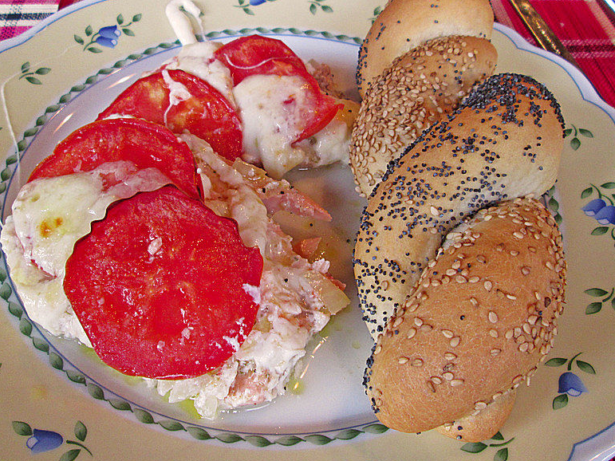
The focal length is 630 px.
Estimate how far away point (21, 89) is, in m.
0.284
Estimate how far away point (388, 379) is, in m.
0.187
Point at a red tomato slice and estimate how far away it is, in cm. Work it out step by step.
Pixel: (163, 286)
Opposite edges: (79, 242), (248, 331)
Apparent span = √((248 - 79)² + (331 - 242)²) = 191 px
Physical span ≈ 6.1 cm
Distance = focal length · physical span / apparent span = 630 · 6.1 / 191 = 20.1 cm
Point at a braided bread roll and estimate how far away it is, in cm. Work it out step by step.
Pixel: (465, 265)
Opposite edges: (427, 428), (503, 74)
Apparent span = √((503 - 427)² + (428 - 74)²) = 362 px
Physical span ≈ 11.3 cm
Distance = focal length · physical span / apparent span = 630 · 11.3 / 362 = 19.7 cm
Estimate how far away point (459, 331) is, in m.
0.180
